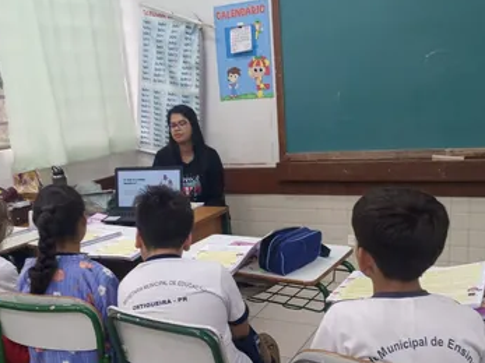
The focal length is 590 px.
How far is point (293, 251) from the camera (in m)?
2.074
